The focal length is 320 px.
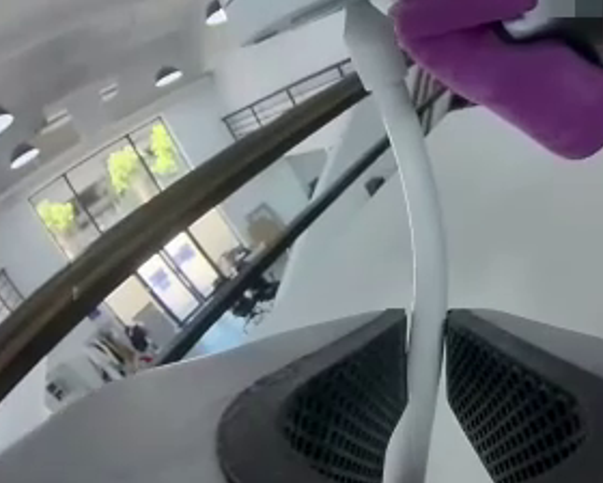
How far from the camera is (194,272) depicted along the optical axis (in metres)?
9.391

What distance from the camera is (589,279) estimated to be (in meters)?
0.299

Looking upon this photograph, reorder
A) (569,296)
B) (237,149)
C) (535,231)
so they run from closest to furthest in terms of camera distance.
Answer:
(569,296), (535,231), (237,149)

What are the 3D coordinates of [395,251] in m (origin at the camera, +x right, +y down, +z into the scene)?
(0.177, 0.023, 0.626)

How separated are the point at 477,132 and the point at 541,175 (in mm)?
338

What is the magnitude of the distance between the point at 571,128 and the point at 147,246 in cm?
62.2

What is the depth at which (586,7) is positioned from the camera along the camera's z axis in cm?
9.2

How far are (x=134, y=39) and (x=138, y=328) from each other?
625.7cm

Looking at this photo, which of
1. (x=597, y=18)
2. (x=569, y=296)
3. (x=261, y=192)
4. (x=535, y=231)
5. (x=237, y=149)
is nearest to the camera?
(x=597, y=18)

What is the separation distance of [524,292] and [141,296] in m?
8.982

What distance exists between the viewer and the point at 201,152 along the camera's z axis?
27.600 feet

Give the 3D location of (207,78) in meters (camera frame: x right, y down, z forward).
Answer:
(-2.640, -4.001, 8.058)

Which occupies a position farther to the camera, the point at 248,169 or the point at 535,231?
the point at 248,169

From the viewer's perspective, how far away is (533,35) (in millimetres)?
114

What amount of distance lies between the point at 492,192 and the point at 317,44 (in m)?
5.696

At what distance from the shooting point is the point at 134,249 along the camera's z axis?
1.893 ft

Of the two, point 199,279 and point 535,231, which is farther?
point 199,279

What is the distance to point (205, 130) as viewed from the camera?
8.351 metres

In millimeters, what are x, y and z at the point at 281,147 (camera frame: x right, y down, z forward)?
(-52, -208, 740)

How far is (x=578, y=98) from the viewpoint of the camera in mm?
108

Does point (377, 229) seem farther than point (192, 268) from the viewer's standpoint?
No

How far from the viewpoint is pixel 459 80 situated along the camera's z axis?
0.139 meters

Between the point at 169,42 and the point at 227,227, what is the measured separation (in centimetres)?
504.8
